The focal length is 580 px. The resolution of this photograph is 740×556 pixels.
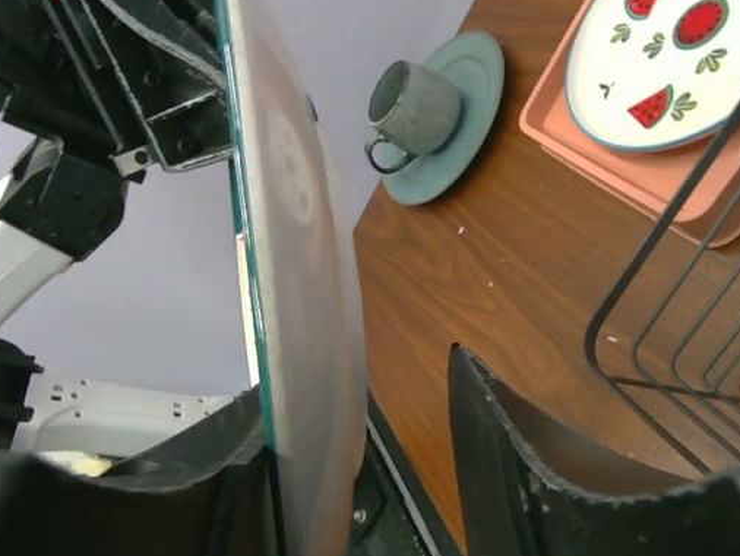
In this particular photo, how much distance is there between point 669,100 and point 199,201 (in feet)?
1.878

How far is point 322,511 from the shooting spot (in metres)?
0.097

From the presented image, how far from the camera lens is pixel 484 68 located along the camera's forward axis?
0.648m

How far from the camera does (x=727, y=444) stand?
1.086 ft

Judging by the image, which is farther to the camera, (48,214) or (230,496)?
(48,214)

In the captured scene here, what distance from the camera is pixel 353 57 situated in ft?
2.448

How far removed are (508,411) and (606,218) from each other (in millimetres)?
413

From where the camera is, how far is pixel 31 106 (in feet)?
1.015

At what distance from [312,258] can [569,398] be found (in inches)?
15.48

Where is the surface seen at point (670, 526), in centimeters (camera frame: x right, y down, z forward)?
(2.0, 1.7, 3.8)

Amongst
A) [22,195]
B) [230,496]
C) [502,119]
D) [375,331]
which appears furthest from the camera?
[375,331]

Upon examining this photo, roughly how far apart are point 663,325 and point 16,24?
425 mm

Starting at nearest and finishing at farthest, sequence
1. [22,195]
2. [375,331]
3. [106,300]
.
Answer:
[22,195], [375,331], [106,300]

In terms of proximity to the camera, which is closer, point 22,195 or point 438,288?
point 22,195

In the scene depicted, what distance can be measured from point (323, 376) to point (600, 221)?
42.2cm

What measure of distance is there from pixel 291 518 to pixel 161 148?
189mm

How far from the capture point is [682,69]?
0.412 metres

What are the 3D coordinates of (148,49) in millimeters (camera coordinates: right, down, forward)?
(-87, -90, 228)

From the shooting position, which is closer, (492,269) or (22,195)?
(22,195)

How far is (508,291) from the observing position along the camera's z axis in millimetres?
535

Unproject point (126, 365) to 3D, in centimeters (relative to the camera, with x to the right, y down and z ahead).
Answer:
(-35.7, 12.8, 84.9)

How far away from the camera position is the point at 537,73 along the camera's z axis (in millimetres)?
591

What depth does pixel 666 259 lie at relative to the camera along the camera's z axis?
40.9cm
